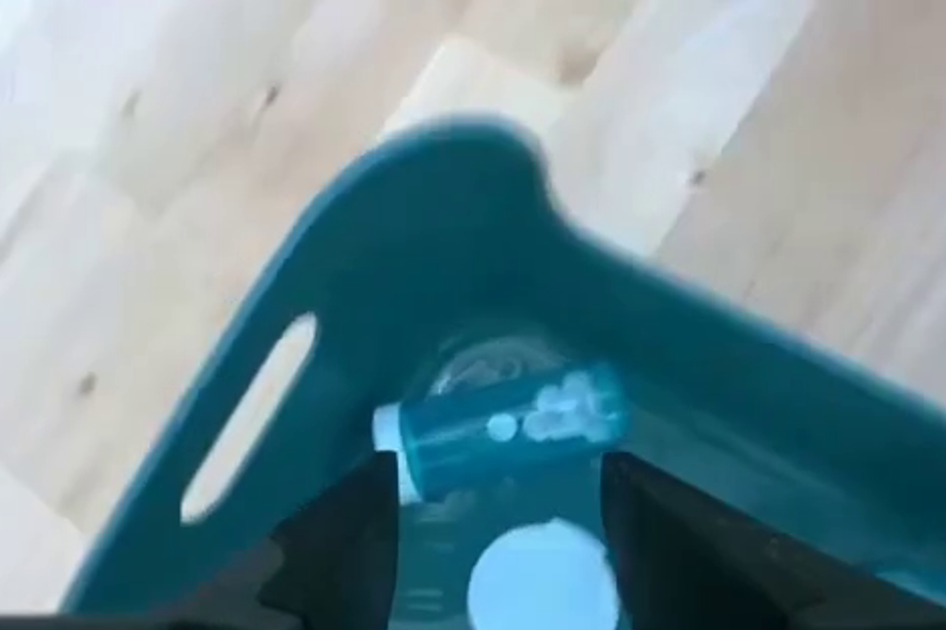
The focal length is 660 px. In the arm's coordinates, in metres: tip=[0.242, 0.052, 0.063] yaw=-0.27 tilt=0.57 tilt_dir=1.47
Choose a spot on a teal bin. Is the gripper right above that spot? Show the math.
Teal bin: pixel (397, 213)
Going straight down, the gripper lands at: (509, 492)
Gap right in the picture ≈ -0.020 m
Gap up in the picture ≈ 0.053 m
Picture right, in the arm's axes = (cos(yaw), sin(yaw)) = (cos(-0.27), sin(-0.27)) = (0.964, -0.267)
Picture up, in the arm's axes = (-sin(yaw), cos(yaw)) = (0.267, 0.964)
Move = gap right · picture right + gap up · picture up = -0.020 · (0.964, -0.267) + 0.053 · (0.267, 0.964) = (-0.005, 0.056) m
Goal = tip + move = (0.242, 0.052) + (-0.005, 0.056) = (0.237, 0.108) m
Distance to move = √((-0.005)² + 0.056²) = 0.056 m
Lined up (within 0.02 m)? 0.056 ≥ 0.02, so no
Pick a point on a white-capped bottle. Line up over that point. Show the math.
White-capped bottle: pixel (544, 598)
Going straight down, the gripper lands at: (509, 492)
Gap right in the picture ≈ 0.007 m
Gap up in the picture ≈ -0.020 m
Picture right, in the arm's axes = (cos(yaw), sin(yaw)) = (cos(-0.27), sin(-0.27)) = (0.964, -0.267)
Picture up, in the arm's axes = (-sin(yaw), cos(yaw)) = (0.267, 0.964)
Move = gap right · picture right + gap up · picture up = 0.007 · (0.964, -0.267) + (-0.020) · (0.267, 0.964) = (0.001, -0.021) m
Goal = tip + move = (0.242, 0.052) + (0.001, -0.021) = (0.243, 0.031) m
Distance to move = √(0.001² + (-0.021)²) = 0.021 m
Lined up already (within 0.02 m)? 0.021 ≥ 0.02, so no
